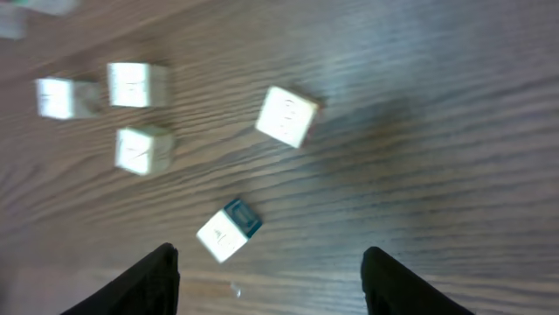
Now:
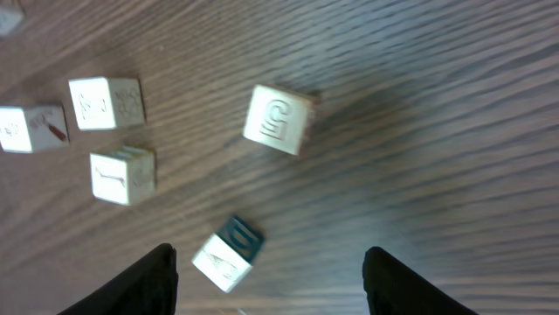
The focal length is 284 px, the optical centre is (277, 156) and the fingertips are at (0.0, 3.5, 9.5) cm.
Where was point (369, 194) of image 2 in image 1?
[357, 192]
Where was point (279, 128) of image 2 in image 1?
[287, 124]
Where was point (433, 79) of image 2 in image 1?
[424, 99]
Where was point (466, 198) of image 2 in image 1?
[441, 205]
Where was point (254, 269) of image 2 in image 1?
[248, 248]
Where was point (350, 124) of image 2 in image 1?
[348, 129]
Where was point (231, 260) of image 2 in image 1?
[231, 235]
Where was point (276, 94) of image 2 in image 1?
[288, 95]
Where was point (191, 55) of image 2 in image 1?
[218, 53]
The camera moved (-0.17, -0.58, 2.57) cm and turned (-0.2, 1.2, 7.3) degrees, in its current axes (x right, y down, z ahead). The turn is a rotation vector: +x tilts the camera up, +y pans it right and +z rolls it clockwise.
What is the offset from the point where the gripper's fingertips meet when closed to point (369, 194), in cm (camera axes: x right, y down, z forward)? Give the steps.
In image 1: (357, 192)
Lens distortion: small
With the camera's turn undone = (357, 192) rotated by (0.2, -1.2, -7.3) degrees = (354, 181)
Disparity in x = 354 - 369 = -15 px
Pixels from centre = 354 - 277 = 77 px
Depth = (focal length · move right - pixels from centre · move ahead) / disparity = (284 · (-0.17) - 77 · 2.57) / (-15) = (-48.28 - 197.89) / (-15) = -246.17 / (-15) = 16.4 cm
Right of the camera = (x - centre x) · depth / focal length = (369 - 277) · 16.4 / 284 = 5.3 cm
Down from the camera = (y - centre y) · depth / focal length = (194 - 156) · 16.4 / 284 = 2.2 cm
Offset = (right, down, depth) - fingertips = (5.3, 2.2, 16.4) - (0.0, 3.5, 9.5) = (5.3, -1.3, 6.9) cm
If I closed now, would that point be between the fingertips? no
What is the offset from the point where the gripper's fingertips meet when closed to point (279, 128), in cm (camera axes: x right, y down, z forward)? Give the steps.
In image 1: (287, 124)
Lens distortion: small
With the camera's turn undone = (287, 124) rotated by (0.2, -1.2, -7.3) degrees = (277, 122)
Disparity in y = 122 - 128 = -6 px, too small to triangulate
Estimated depth ≈ 14.7 cm
Right of the camera = (x - centre x) · depth / focal length = (279 - 277) · 14.7 / 284 = 0.1 cm
Down from the camera = (y - centre y) · depth / focal length = (128 - 156) · 14.7 / 284 = -1.4 cm
Offset = (right, down, depth) - fingertips = (0.1, -1.4, 14.7) - (0.0, 3.5, 9.5) = (0.1, -4.9, 5.2) cm
If I closed now, would that point be between the fingertips? no
